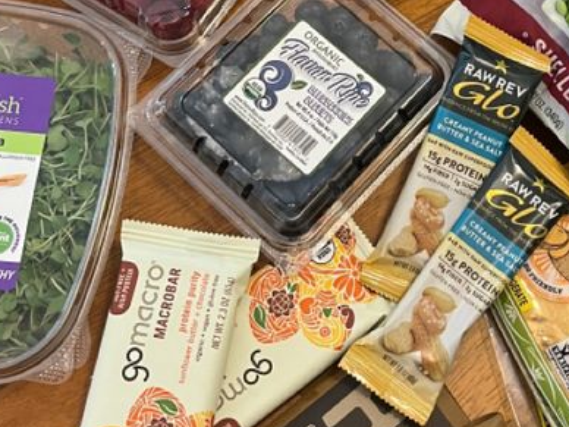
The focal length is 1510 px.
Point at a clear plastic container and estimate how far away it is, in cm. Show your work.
Location: (296, 103)
Endpoints: (197, 185), (399, 15)
Apparent size = sqrt((399 - 197)**2 + (185 - 15)**2) = 264 px
Real size ~ 12.6 cm
Distance from the camera = focal length * real size / apparent size = 1510 * 12.6 / 264 = 72.1 cm
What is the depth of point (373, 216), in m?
0.733
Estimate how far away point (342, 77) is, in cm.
72.0
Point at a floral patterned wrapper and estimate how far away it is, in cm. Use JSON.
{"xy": [154, 389], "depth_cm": 68.9}
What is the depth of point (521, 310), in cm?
71.0
